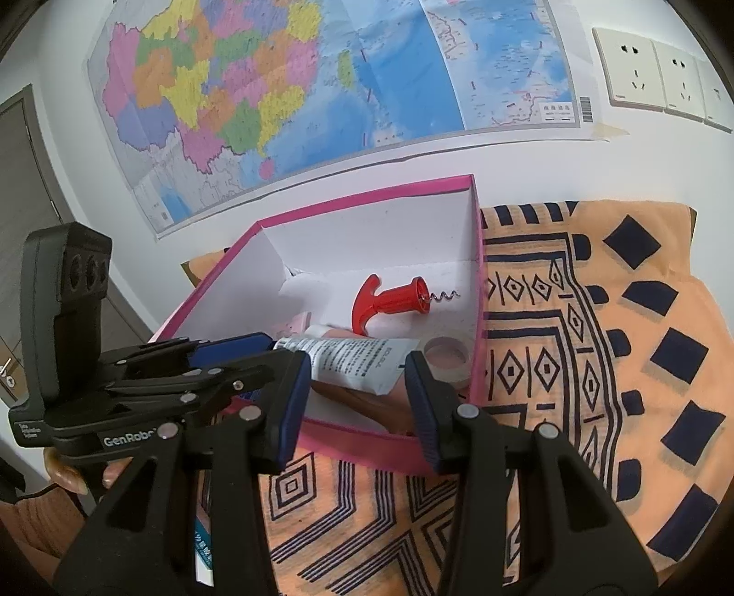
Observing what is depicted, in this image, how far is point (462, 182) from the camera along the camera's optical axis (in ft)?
0.792

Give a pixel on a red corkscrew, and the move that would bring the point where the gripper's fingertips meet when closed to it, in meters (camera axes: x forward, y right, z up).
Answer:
(390, 300), offset (0.154, 0.033, 0.024)

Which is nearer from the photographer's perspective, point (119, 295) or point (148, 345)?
point (148, 345)

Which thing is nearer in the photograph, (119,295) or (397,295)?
(397,295)

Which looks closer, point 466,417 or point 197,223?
point 466,417

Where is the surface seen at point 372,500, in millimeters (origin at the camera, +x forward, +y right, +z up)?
(159, 12, -152)

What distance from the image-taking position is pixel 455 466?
0.207 ft

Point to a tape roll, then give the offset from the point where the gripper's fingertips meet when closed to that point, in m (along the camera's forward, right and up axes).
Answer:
(446, 359), offset (0.080, 0.070, -0.020)

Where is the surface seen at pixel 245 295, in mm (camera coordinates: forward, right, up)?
(353, -146, -11)

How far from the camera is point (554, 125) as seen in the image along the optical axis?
19.8cm

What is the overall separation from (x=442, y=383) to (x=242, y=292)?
12.39 inches

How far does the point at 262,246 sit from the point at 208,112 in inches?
9.46

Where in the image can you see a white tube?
[353, 359]

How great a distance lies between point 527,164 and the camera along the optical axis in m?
0.241

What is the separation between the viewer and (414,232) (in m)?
0.305

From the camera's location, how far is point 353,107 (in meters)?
0.273

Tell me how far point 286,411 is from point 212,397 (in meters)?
0.048

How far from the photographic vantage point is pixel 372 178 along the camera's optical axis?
0.328 m

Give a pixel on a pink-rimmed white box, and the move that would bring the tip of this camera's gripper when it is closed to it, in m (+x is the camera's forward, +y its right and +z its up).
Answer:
(368,197), offset (0.166, 0.012, 0.134)

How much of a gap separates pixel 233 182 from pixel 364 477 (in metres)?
0.443

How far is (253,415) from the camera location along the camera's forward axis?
0.245ft

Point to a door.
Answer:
[27, 192]
